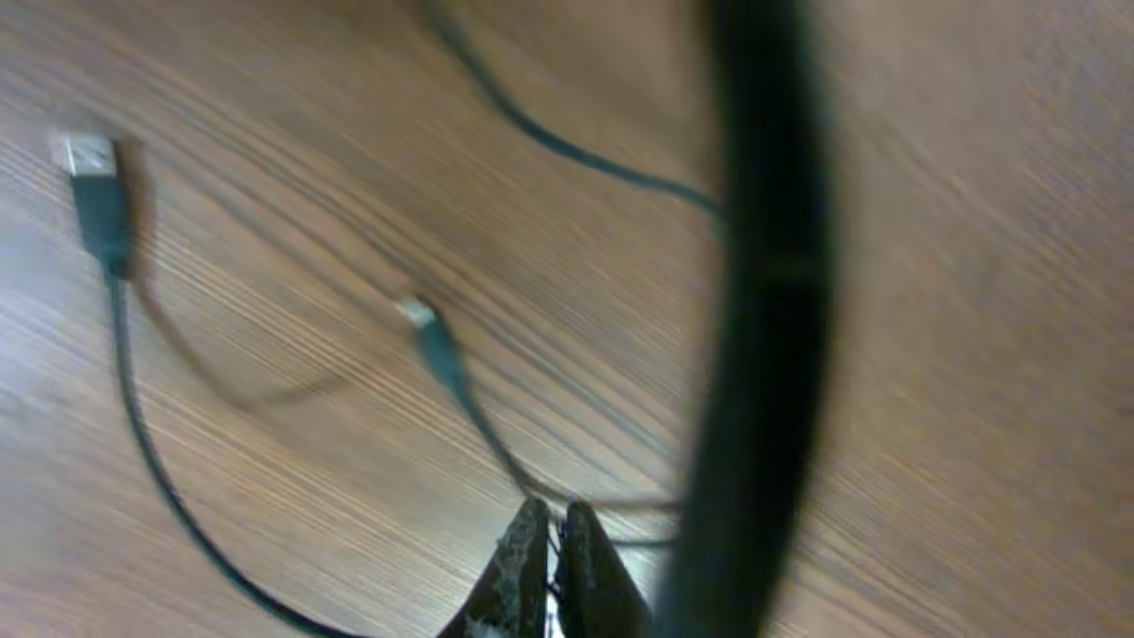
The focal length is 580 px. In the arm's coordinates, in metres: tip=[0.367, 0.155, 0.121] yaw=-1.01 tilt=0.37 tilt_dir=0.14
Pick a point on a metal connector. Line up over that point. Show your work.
Metal connector: at (84, 151)
Spot straight below the gripper: (510, 374)
Offset right in the image ≈ -0.149 m
Offset up in the image ≈ 0.082 m
Image right, in the arm's axes = (cos(yaw), sin(yaw)) = (cos(-1.01), sin(-1.01)) = (0.532, -0.847)
Image up, in the arm's axes = (-sin(yaw), cos(yaw)) = (0.847, 0.532)
Move = offset right * image right + offset up * image up = -0.149 * (0.532, -0.847) + 0.082 * (0.847, 0.532) = (-0.010, 0.170) m
Goal = tip + move = (0.367, 0.155) + (-0.010, 0.170) = (0.357, 0.325) m
Distance to move = sqrt((-0.010)^2 + 0.170^2) = 0.170 m
Lined up already (within 0.02 m)? 0.170 >= 0.02, so no
